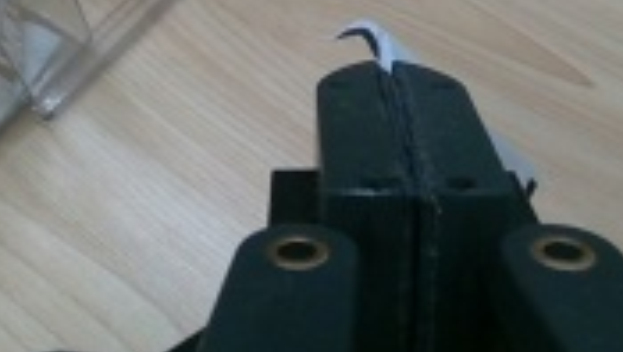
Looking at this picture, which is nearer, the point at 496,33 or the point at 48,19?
the point at 48,19

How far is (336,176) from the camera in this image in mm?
85

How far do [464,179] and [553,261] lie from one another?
0.048 ft

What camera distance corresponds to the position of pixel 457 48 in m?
0.28

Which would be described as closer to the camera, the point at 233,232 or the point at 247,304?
the point at 247,304

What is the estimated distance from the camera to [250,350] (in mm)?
62

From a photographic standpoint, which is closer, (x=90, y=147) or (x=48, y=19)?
(x=48, y=19)

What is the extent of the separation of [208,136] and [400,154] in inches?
7.04

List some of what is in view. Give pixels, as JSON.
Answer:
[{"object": "small white paper sachet", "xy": [372, 40]}]

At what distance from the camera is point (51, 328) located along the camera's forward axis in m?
0.24

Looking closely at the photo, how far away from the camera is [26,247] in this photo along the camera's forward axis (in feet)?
0.81

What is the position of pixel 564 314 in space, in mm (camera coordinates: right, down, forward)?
(21, 11, 65)

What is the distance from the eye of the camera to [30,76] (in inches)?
9.69

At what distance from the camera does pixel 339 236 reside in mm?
77

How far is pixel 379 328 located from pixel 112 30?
0.721 feet

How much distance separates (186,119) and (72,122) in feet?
0.13

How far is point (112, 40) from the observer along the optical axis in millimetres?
276

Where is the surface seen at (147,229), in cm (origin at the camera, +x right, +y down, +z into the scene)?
(-5.2, 1.6, 24.9)
